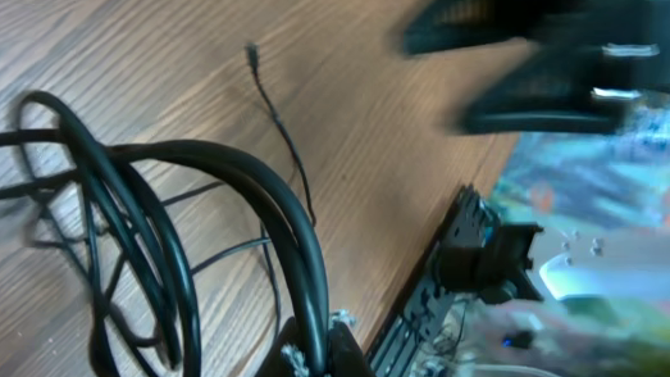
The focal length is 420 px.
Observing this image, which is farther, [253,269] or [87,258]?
[253,269]

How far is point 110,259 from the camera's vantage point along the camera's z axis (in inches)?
14.47

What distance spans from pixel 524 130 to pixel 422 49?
0.221 feet

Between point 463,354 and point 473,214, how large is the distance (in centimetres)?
151.3

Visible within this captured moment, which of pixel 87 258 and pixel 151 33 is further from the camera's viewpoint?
pixel 151 33

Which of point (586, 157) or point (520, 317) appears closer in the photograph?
point (586, 157)

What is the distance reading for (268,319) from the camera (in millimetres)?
451

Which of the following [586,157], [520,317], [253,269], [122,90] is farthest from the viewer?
[520,317]

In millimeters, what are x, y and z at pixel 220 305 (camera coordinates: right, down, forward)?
(-117, 120, 423)

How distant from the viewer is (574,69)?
0.166 meters

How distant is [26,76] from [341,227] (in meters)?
0.358

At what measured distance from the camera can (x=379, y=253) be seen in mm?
558

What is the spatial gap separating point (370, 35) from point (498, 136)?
1.041ft

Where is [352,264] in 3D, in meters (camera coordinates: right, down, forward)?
(0.022, 0.097, 0.529)

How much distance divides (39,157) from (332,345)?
37.4 centimetres

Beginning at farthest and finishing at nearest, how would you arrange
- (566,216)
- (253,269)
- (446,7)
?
(566,216) → (253,269) → (446,7)

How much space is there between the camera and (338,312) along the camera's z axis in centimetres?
50.4

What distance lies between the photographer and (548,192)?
1.147 meters

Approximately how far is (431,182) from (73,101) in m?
0.471

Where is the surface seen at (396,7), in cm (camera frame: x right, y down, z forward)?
(9.4, -27.9, 64.4)

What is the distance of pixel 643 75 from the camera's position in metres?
0.160

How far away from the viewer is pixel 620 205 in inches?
41.50

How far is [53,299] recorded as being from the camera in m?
0.339
